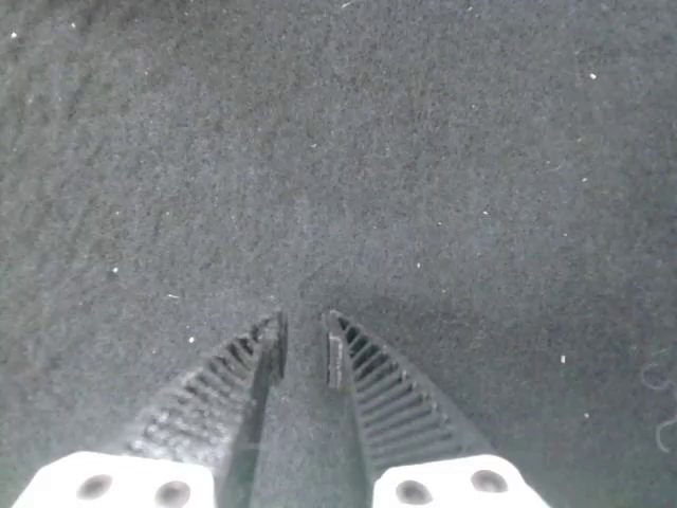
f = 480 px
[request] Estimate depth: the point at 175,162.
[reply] 158 millimetres.
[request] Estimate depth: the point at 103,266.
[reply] 160 millimetres.
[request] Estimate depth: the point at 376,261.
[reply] 151 millimetres.
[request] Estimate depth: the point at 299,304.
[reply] 153 millimetres.
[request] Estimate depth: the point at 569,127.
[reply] 146 millimetres.
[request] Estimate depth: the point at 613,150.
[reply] 145 millimetres.
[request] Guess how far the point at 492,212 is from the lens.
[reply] 148 millimetres.
